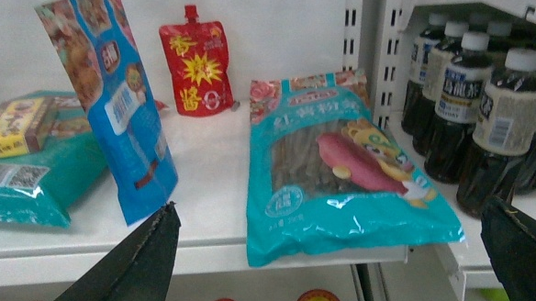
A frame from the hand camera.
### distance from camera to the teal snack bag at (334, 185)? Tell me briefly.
Approximately 376 millimeters.

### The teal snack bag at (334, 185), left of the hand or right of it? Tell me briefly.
I'd say right.

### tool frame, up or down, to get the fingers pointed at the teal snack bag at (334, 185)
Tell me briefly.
You'd move down.

